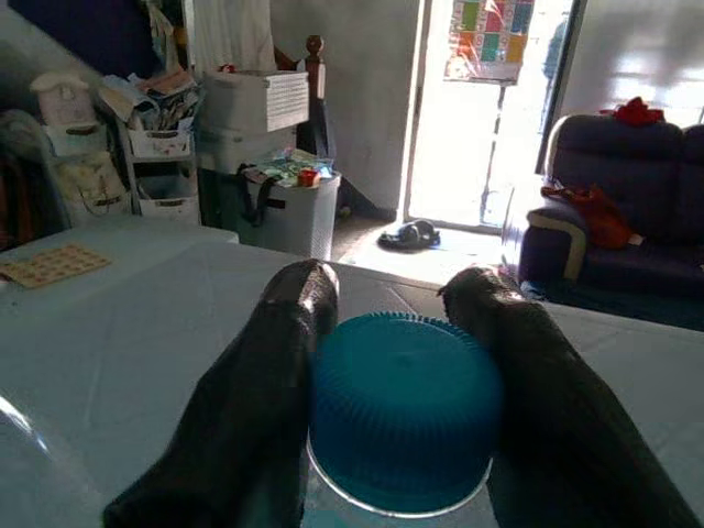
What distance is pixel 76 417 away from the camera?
0.333m

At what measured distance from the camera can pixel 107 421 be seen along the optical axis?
330 mm

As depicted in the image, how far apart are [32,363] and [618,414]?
0.459 metres

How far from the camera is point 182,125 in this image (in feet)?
4.765

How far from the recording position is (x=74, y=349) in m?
0.408

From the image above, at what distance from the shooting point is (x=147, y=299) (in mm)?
499

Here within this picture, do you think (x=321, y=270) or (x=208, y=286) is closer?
(x=321, y=270)

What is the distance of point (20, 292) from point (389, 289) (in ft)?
2.922

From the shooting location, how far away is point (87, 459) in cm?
30.0

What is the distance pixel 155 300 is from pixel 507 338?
0.493 m

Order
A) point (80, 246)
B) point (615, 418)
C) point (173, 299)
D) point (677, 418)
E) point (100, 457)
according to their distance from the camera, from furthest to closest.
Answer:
point (80, 246) → point (173, 299) → point (677, 418) → point (100, 457) → point (615, 418)

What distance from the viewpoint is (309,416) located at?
0.222 feet

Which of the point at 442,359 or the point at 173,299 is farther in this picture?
the point at 173,299

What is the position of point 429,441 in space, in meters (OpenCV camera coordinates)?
(0.011, 0.026, 0.063)

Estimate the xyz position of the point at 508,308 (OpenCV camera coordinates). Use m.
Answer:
(0.027, 0.009, 0.078)

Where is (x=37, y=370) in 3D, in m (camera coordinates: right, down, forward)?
(-0.270, 0.095, 0.380)

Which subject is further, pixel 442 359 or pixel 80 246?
pixel 80 246

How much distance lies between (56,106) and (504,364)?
5.419 feet

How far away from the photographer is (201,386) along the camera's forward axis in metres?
0.068

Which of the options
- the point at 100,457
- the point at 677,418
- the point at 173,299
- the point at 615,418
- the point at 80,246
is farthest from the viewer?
the point at 80,246

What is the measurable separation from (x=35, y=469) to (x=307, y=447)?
1.036 feet

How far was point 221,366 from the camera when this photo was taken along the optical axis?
70 mm
